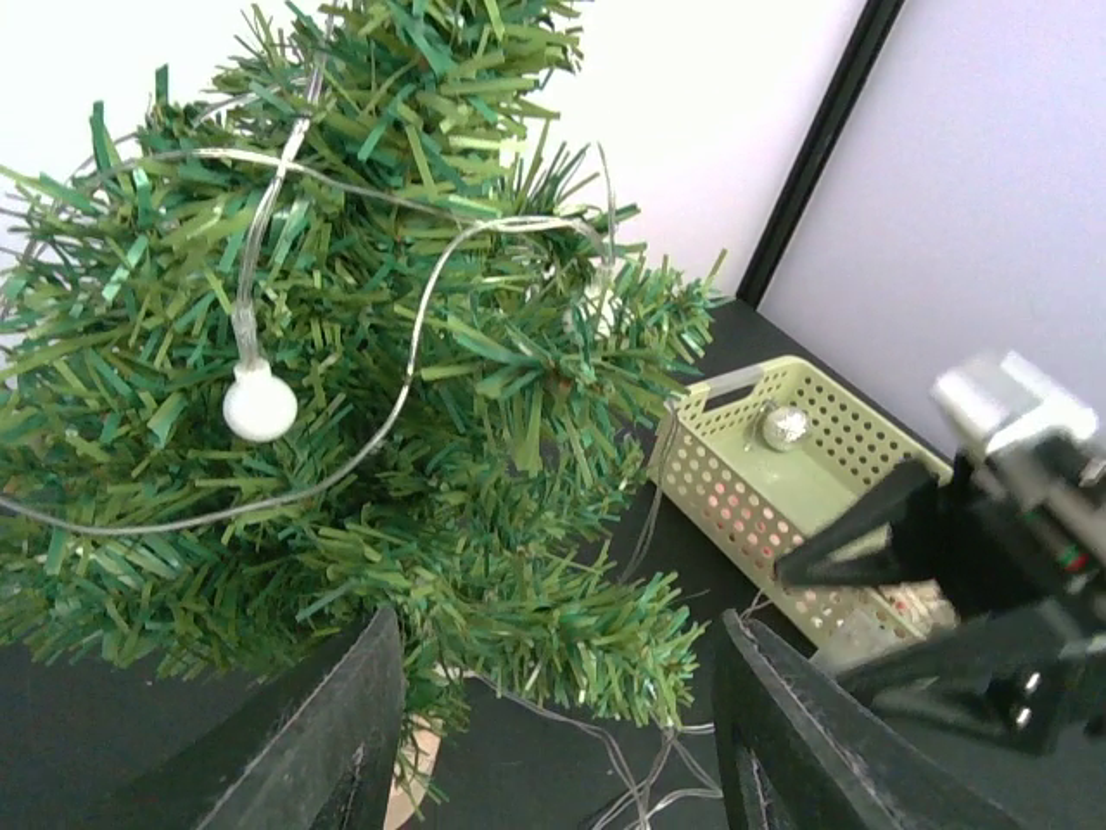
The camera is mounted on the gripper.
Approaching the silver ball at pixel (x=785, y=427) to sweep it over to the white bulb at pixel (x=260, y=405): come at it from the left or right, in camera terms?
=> Right
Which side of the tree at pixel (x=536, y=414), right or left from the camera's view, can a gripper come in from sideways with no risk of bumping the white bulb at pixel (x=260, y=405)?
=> Right
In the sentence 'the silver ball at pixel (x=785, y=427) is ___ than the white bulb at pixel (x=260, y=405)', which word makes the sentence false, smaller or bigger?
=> Smaller
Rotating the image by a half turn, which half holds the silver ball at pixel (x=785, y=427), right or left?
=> Left
